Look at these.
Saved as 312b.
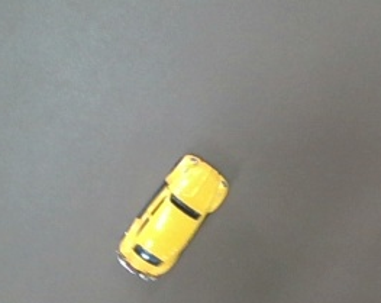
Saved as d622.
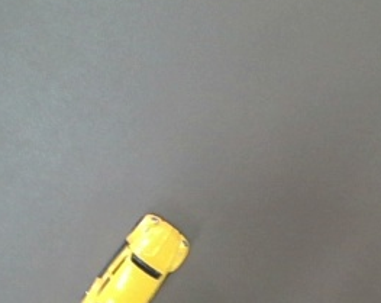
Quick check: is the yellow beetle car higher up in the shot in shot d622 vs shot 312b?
no
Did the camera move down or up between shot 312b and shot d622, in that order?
up
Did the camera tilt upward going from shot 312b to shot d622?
yes
